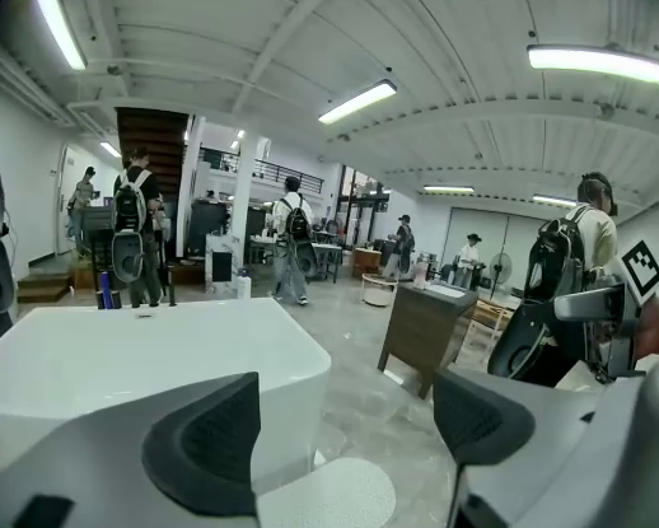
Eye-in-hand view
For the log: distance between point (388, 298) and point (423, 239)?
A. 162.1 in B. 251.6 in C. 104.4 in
C
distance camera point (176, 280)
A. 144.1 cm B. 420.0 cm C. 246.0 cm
C
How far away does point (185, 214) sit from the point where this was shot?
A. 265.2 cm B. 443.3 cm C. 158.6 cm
A
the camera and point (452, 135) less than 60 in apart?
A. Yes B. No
B
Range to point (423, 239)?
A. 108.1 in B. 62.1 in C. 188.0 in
C
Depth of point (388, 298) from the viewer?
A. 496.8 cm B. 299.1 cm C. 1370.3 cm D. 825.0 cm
B
